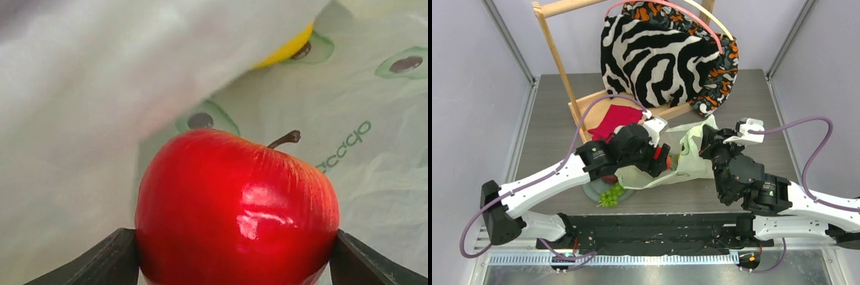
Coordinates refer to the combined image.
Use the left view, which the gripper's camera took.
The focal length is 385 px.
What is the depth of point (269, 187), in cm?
11.9
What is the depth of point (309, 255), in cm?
12.4
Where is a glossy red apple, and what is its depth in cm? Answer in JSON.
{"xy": [235, 231], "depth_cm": 11.3}
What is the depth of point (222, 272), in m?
0.114
